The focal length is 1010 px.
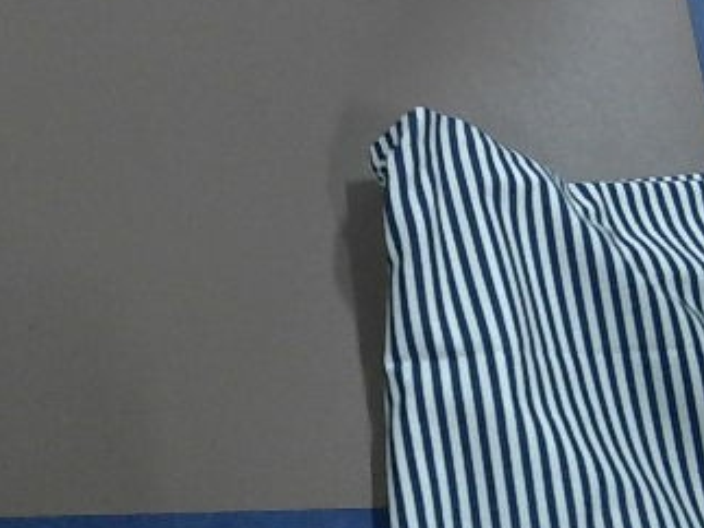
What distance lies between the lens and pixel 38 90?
368 millimetres

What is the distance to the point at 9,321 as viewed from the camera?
33.5cm

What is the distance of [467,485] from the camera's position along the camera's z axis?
330 mm

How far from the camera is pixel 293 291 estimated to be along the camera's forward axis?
1.162 ft

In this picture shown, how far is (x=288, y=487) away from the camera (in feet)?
1.07

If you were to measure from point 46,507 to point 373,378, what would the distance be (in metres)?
0.11

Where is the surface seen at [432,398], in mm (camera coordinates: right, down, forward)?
(27, 45, 337)

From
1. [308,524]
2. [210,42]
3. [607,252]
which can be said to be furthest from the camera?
[210,42]

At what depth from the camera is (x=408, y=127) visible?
35.8cm

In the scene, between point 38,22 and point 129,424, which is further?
point 38,22

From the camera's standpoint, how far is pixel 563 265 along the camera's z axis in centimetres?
36.0

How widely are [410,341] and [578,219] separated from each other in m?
0.08

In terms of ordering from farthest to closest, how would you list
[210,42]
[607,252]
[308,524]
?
[210,42], [607,252], [308,524]

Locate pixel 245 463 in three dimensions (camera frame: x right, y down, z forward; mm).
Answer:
(-35, 65, 328)

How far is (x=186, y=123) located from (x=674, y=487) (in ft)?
0.71

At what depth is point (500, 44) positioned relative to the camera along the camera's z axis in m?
0.41

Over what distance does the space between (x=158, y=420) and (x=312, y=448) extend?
0.05 metres

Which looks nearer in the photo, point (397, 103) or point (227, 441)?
point (227, 441)

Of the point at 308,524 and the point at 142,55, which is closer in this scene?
the point at 308,524

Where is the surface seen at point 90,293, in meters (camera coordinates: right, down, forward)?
(-0.088, 0.010, 0.342)

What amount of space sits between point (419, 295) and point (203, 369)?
3.02 inches

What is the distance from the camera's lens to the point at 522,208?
0.36 metres

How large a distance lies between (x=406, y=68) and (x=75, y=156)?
0.426 feet
